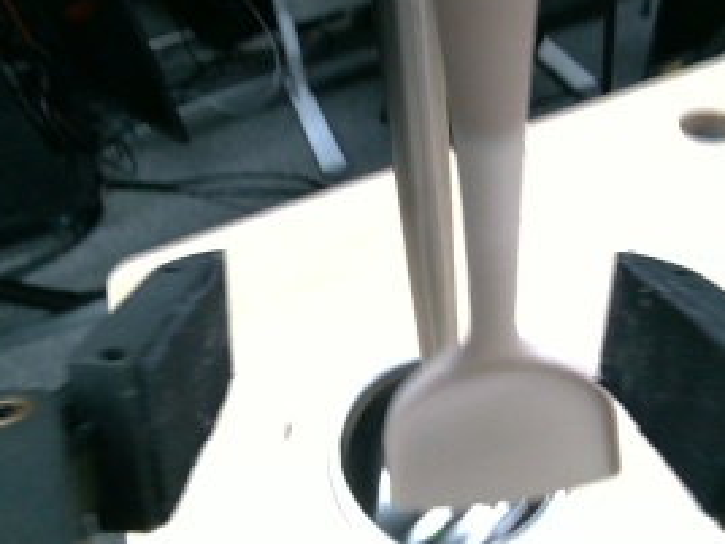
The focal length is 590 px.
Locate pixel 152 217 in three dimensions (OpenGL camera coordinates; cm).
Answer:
(-54.1, 13.9, -153.9)

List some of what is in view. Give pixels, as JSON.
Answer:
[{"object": "spatula", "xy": [507, 437]}]

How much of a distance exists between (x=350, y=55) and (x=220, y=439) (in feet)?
5.819

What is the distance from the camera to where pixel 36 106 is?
1591 millimetres

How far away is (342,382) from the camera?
40.4cm

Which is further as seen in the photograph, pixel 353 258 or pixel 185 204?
pixel 185 204

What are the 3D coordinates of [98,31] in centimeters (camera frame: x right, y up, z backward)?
(-67.7, 61.9, -154.5)

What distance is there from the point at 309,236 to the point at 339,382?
15.1 cm

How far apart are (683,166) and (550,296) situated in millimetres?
188

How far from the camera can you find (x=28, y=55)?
1.665m

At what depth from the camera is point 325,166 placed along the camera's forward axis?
1545mm

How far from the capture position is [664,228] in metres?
0.453

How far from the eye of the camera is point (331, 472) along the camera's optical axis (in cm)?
35.9

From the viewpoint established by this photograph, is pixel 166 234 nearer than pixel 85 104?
Yes

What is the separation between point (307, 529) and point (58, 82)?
1796 mm

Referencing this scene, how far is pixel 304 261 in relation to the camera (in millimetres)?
489

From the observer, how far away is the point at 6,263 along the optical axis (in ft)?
4.820

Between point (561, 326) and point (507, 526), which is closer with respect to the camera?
point (507, 526)
